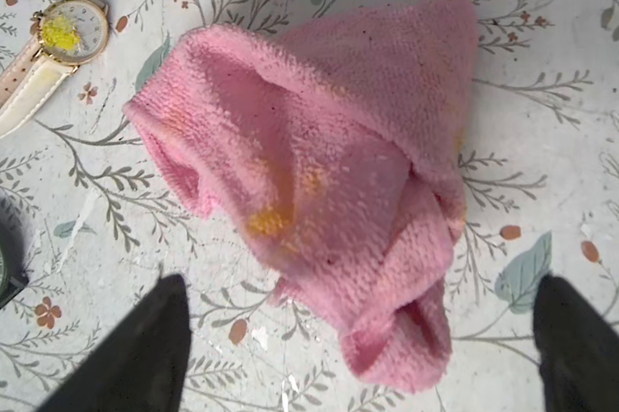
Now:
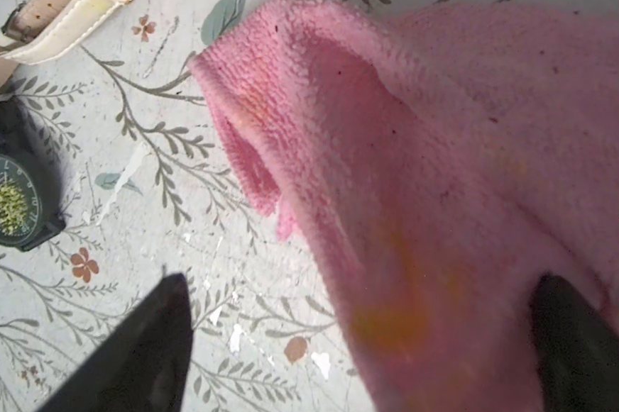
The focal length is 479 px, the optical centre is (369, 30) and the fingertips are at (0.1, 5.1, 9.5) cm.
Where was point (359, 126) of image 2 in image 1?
[246, 104]
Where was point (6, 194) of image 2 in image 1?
out of view
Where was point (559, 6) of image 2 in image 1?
[380, 3]
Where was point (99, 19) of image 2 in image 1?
[49, 90]
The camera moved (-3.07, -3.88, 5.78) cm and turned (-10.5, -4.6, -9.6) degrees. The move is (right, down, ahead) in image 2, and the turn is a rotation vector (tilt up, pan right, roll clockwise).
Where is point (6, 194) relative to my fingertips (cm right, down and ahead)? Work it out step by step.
Same point in image 1: out of view, so can't triangulate
Depth ≈ 20.6 cm
Right of the camera ≈ -15.6 cm
Down from the camera ≈ 6.6 cm
From the fingertips = (right, down, depth) - fingertips = (-15.6, 6.6, 20.6) - (0.1, 5.1, 9.5) = (-15.7, 1.5, 11.1) cm
Between the fingers? no
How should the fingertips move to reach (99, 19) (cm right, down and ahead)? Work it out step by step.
Same point in image 1: (49, 90)
Lens distortion: small, but non-square pixels can throw off triangulation
Depth ≈ 19.6 cm
Right of the camera = (x - centre x) × depth / focal length = (99 - 369) × 19.6 / 479 = -11.0 cm
Down from the camera = (y - centre y) × depth / focal length = (19 - 30) × 19.6 / 479 = -0.5 cm
From the fingertips = (right, down, depth) - fingertips = (-11.0, -0.5, 19.6) - (0.1, 5.1, 9.5) = (-11.1, -5.6, 10.1) cm
Between the fingers? no
